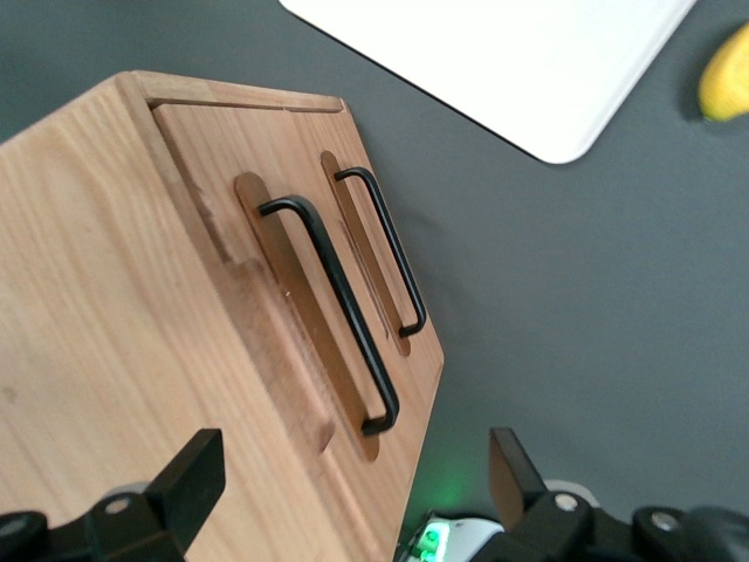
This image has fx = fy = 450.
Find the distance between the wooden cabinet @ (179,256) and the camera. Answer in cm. 22.7 cm
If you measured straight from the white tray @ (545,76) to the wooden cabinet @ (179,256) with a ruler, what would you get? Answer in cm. 39.5 cm
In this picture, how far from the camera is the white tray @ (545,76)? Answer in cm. 44.6 cm
